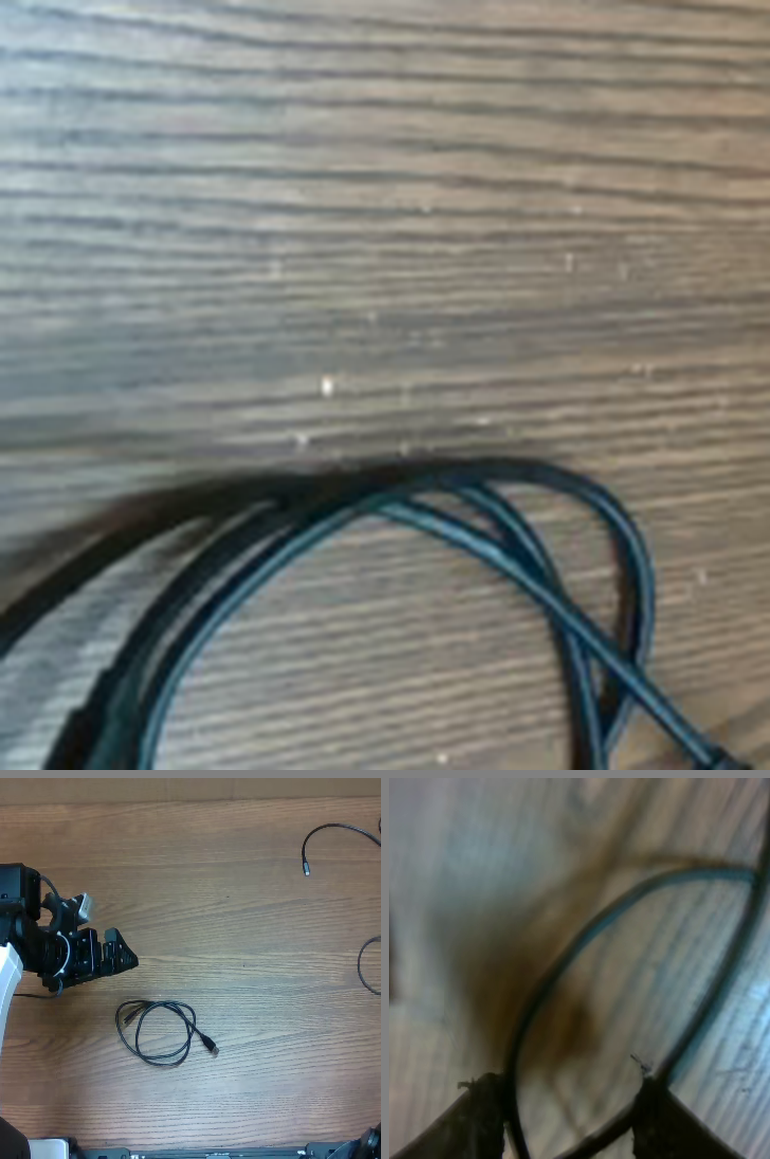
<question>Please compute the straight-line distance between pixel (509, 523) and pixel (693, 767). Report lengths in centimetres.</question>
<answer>Approximately 8.3 cm.</answer>
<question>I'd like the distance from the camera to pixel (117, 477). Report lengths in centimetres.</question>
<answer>Approximately 25.7 cm.</answer>
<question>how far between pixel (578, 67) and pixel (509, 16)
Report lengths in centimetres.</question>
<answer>Approximately 1.7 cm.</answer>
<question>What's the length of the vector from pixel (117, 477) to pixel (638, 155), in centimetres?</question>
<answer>Approximately 11.5 cm.</answer>
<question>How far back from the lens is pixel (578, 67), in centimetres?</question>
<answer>Approximately 28.0 cm.</answer>
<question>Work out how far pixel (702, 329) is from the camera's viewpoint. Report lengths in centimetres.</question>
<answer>Approximately 30.3 cm.</answer>
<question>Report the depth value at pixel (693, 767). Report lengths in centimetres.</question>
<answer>Approximately 32.3 cm.</answer>
